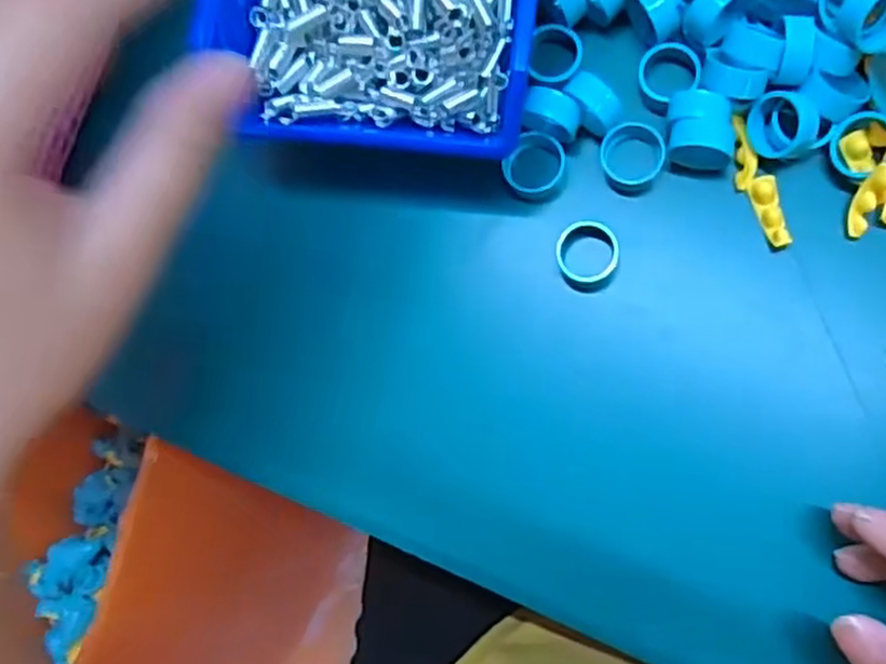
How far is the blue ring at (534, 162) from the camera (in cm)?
32.6
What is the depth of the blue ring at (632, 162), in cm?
32.3
